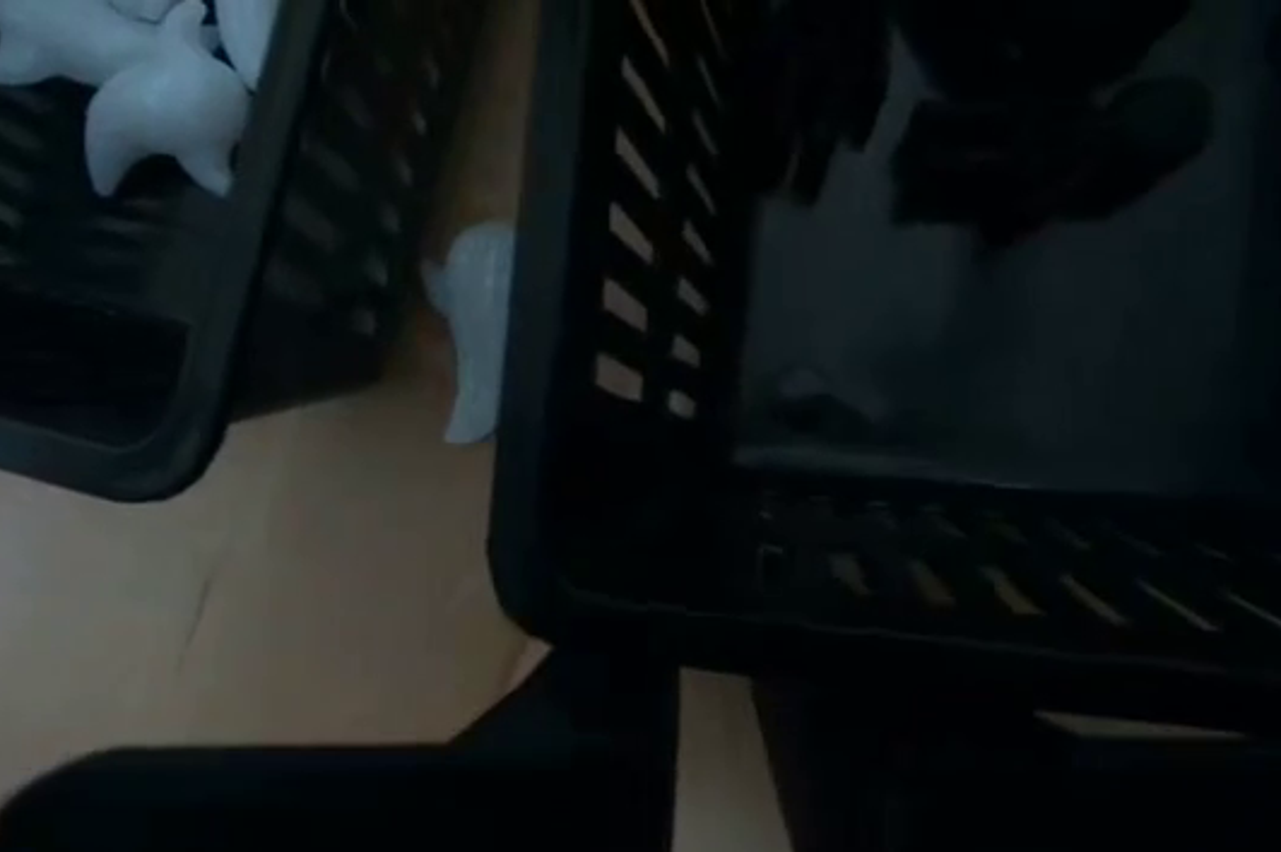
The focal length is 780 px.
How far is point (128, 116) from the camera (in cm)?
11.7
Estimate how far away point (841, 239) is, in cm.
11.0
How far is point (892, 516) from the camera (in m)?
0.10
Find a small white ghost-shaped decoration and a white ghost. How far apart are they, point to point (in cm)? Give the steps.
Small white ghost-shaped decoration: pixel (473, 285), depth ≈ 10.9 cm
White ghost: pixel (66, 37), depth ≈ 11.9 cm
Difference across the image ≈ 7.7 cm
Depth difference = 11.9 - 10.9 = 1.0 cm
Total distance = sqrt(difference across the image^2 + depth difference^2) = sqrt(7.7^2 + 1.0^2) = 7.8 cm
